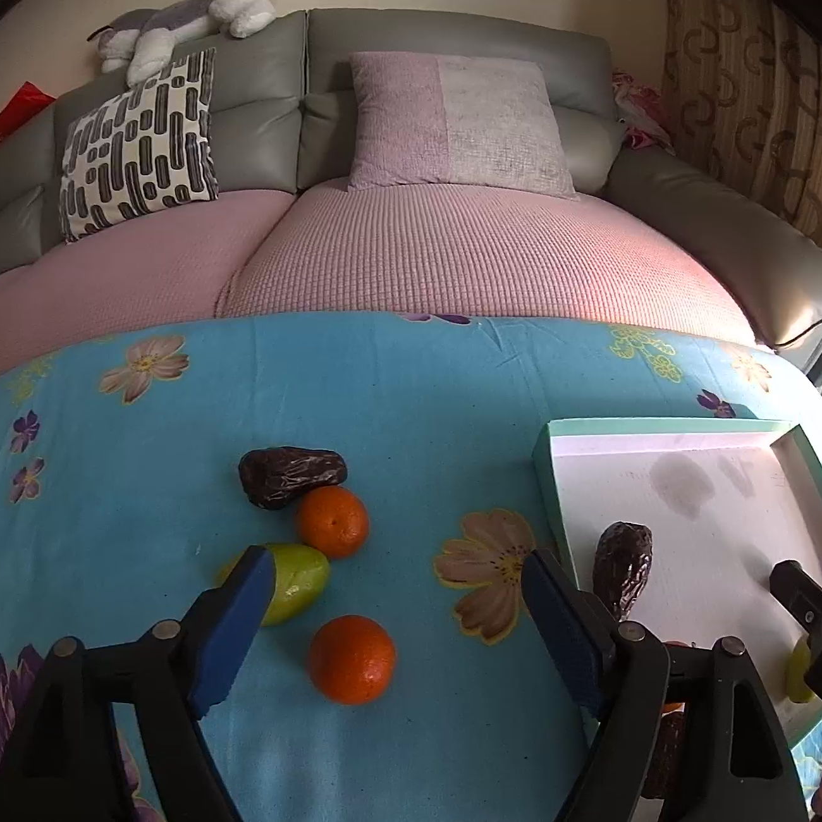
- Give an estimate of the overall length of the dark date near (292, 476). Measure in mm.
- Around 56 mm long.
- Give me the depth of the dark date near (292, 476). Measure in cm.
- 18.8 cm.
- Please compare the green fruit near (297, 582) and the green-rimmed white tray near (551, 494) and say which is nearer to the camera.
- That's the green fruit.
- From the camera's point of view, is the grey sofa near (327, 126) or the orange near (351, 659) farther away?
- Looks like the grey sofa.
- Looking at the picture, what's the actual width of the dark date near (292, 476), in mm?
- 27 mm wide.
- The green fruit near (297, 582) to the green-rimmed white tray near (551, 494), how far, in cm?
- Somewhere around 13.1 cm.
